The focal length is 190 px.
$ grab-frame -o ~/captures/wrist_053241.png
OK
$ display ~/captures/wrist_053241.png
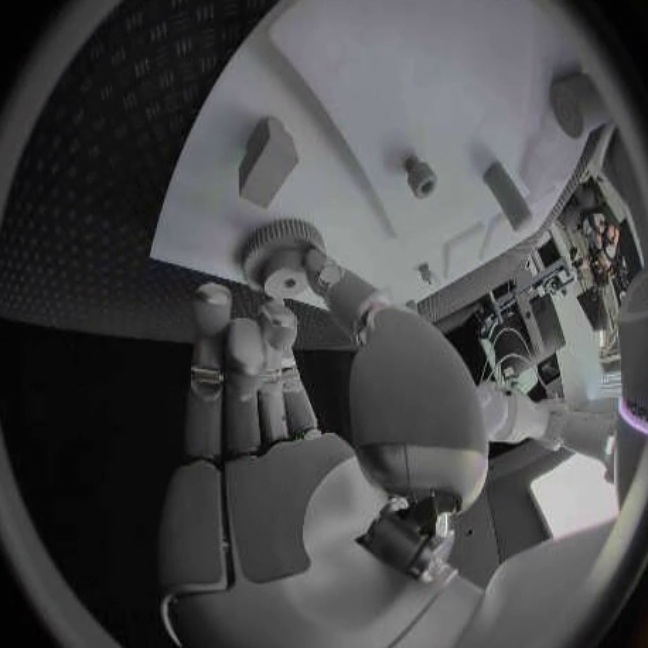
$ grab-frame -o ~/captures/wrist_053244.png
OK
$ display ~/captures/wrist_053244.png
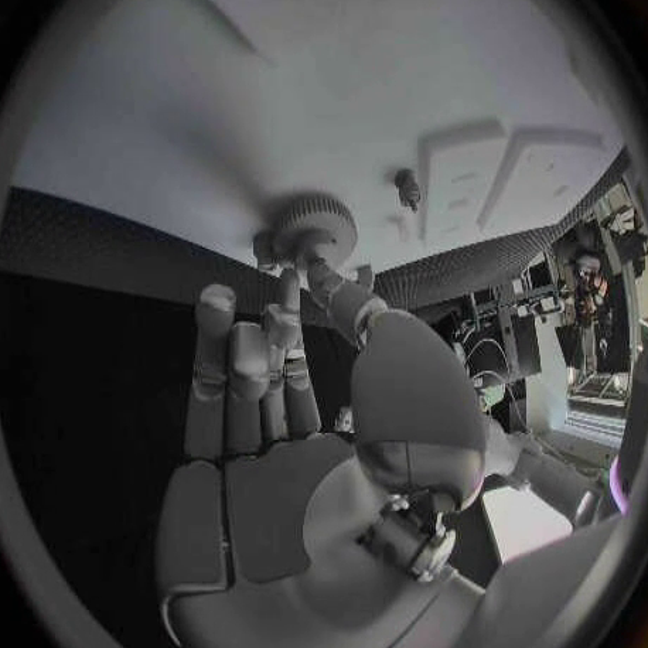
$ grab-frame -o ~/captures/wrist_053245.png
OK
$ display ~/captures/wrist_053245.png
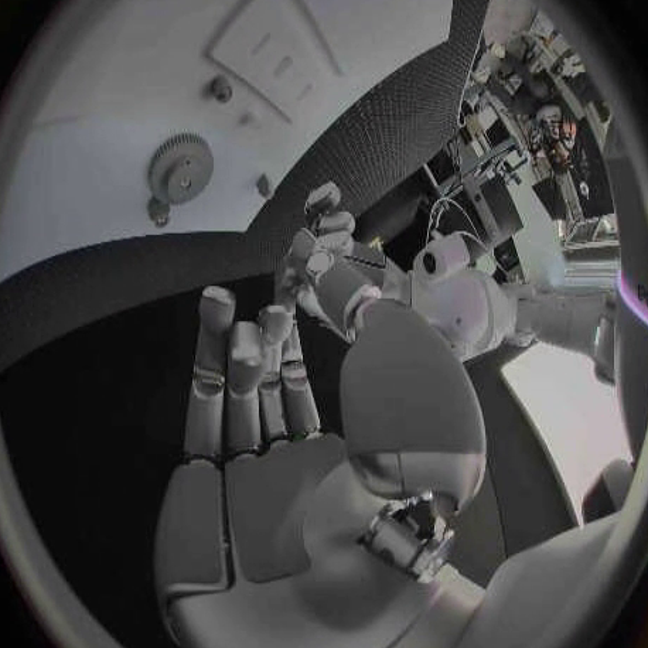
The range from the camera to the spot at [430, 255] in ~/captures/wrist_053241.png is 20 cm.
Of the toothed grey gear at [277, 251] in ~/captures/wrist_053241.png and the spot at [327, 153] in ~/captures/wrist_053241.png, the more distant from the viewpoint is the toothed grey gear at [277, 251] in ~/captures/wrist_053241.png.
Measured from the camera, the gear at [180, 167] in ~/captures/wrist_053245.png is 11 cm away.
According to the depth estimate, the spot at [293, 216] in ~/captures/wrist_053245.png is 37 cm from the camera.
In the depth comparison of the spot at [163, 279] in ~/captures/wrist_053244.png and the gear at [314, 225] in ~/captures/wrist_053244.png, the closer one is the gear at [314, 225] in ~/captures/wrist_053244.png.
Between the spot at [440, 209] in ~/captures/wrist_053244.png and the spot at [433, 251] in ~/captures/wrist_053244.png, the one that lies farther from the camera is the spot at [433, 251] in ~/captures/wrist_053244.png.
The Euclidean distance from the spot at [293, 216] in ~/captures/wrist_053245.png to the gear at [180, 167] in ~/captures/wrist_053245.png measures 27 cm.
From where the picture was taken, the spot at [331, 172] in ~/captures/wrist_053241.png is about 9 cm away.
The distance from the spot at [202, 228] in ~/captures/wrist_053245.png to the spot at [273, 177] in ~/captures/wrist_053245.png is 11 cm.
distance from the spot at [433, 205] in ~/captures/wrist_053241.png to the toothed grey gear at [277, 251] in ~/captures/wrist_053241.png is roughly 11 cm
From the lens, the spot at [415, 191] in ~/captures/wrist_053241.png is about 8 cm away.
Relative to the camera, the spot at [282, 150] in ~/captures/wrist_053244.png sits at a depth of 8 cm.
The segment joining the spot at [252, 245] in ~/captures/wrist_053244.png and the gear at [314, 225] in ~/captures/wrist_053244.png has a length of 6 cm.
